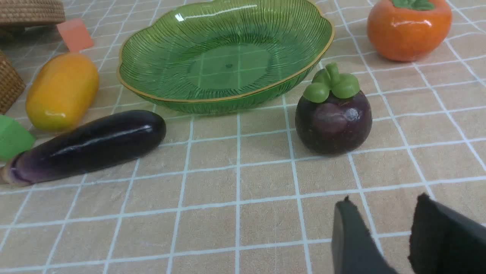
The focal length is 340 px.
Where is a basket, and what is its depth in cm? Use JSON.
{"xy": [12, 85], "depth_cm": 43.8}
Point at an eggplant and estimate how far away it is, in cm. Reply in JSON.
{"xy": [117, 138], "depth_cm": 30.4}
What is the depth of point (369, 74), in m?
0.373
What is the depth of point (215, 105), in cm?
32.4
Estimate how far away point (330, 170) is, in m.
0.283
